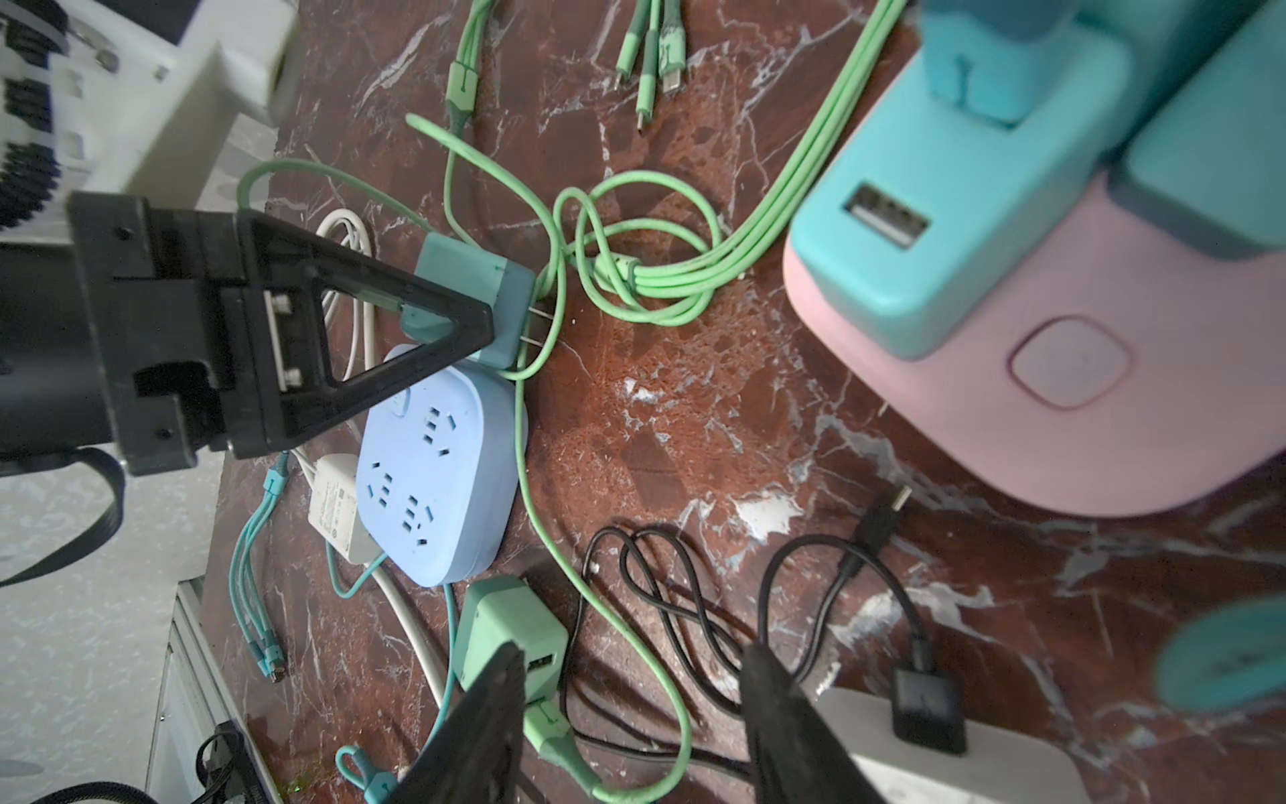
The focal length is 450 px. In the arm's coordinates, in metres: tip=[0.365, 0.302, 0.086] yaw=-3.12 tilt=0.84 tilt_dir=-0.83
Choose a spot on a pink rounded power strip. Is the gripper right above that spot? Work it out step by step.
Pink rounded power strip: pixel (976, 417)
Spot straight below the gripper: (751, 586)
Error right in the image ≈ 0.064 m
Error up in the image ≈ 0.048 m
Image right, in the arm's axes = (cos(yaw), sin(yaw)) = (cos(-3.12), sin(-3.12)) = (-1.000, -0.022)
Image up, in the arm's axes = (-sin(yaw), cos(yaw)) = (0.022, -1.000)
Move = error right · image right + error up · image up = 0.064 · (-1.000, -0.022) + 0.048 · (0.022, -1.000) = (-0.063, -0.049) m
Goal = tip + move = (0.365, 0.302) + (-0.063, -0.049) = (0.302, 0.253) m
Distance to move = √((-0.063)² + (-0.049)²) = 0.080 m
Lined up (within 0.02 m)? 0.080 ≥ 0.02, so no
